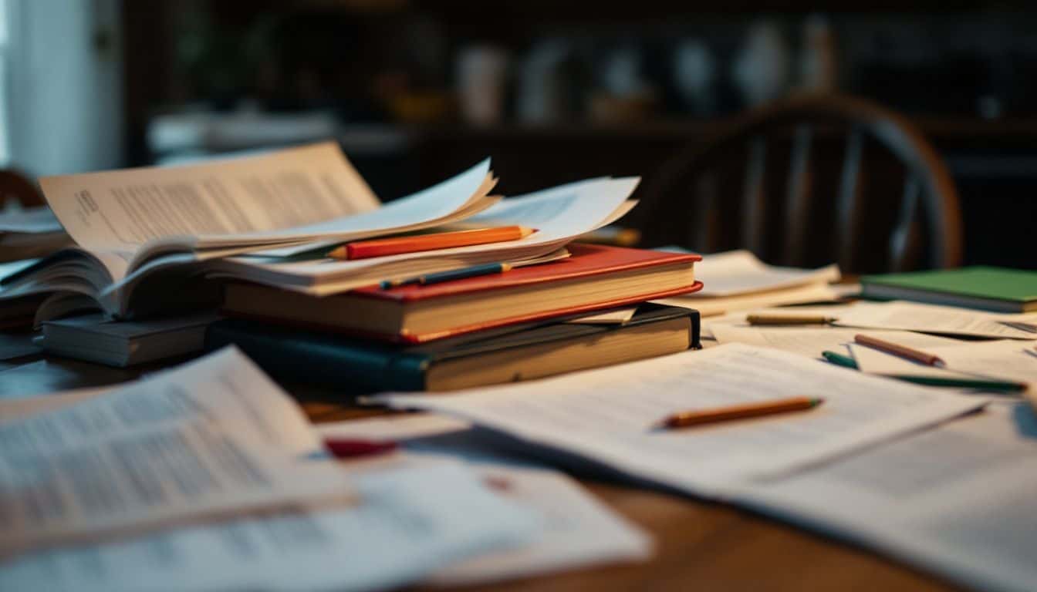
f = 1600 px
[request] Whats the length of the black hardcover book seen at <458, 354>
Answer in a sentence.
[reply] The actual length of the black hardcover book seen at <458, 354> is close to 10.5 inches.
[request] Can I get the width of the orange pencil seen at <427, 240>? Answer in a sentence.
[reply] For the orange pencil seen at <427, 240>, the width is 0.3 inches.
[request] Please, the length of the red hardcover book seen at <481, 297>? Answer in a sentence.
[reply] Measured end to end, the red hardcover book seen at <481, 297> is approximately 10.2 inches.
